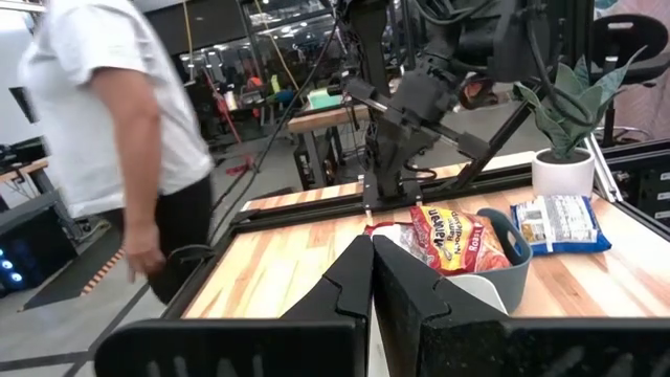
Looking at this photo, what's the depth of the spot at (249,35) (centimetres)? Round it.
421cm
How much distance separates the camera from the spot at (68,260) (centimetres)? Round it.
291cm
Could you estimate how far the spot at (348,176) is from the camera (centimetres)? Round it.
288cm
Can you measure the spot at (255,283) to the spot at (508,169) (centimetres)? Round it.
56cm
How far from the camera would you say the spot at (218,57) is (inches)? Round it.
166in
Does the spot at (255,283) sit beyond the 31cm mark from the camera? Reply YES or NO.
YES
